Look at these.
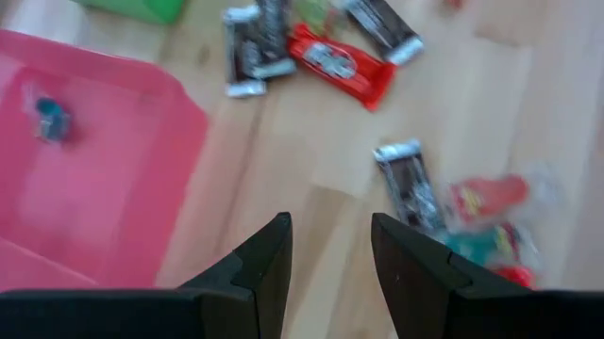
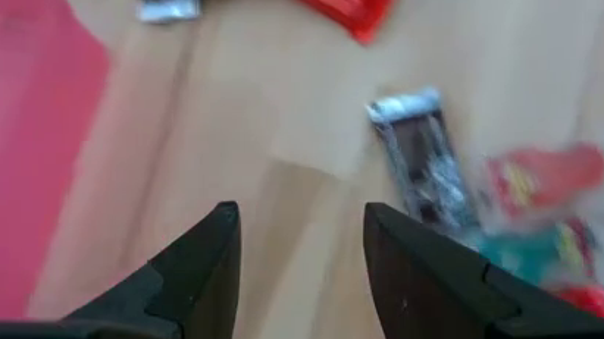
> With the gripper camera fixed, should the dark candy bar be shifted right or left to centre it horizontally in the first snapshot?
left
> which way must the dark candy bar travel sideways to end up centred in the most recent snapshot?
left
